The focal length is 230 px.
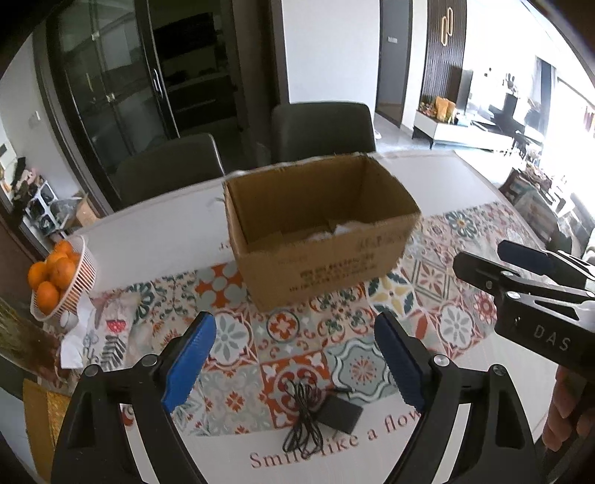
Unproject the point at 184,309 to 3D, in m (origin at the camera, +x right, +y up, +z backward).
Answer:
(-0.193, -0.099, -0.358)

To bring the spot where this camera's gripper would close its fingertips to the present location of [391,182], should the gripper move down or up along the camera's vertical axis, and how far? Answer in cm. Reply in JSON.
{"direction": "up", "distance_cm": 13.9}

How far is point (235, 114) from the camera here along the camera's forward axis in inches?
107.93

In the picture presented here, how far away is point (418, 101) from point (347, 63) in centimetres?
161.8

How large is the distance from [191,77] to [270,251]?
3.365m

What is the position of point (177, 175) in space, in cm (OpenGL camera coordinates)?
(-35.0, 23.2, -59.2)

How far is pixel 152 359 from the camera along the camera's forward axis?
0.069 meters

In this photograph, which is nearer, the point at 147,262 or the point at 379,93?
the point at 147,262

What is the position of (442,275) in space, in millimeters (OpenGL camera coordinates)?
(280, -42, -368)

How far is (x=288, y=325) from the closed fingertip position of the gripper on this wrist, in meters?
0.219

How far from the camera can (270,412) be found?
25.6 cm

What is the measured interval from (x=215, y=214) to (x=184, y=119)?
119.97 inches

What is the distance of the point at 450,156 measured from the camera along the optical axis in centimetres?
65.3

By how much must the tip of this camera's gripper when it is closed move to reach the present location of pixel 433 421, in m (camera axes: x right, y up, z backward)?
(0.040, -0.013, 0.087)

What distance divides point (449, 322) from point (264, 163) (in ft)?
5.493

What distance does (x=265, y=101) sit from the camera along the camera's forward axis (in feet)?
4.285

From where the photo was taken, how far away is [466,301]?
0.330 m

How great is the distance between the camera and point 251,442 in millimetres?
228

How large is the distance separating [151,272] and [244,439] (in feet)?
1.191

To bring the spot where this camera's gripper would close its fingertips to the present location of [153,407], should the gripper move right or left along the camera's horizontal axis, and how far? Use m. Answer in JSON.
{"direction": "left", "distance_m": 0.043}

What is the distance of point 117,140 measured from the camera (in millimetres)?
1076

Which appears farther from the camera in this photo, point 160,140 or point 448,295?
point 160,140

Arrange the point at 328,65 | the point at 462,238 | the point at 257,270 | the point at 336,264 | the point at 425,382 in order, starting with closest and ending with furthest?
the point at 425,382, the point at 257,270, the point at 336,264, the point at 462,238, the point at 328,65

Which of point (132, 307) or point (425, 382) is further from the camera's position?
point (132, 307)

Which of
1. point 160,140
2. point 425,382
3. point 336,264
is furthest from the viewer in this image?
point 160,140

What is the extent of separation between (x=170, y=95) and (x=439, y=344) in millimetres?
3516

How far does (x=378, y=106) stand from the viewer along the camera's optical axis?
3.088m
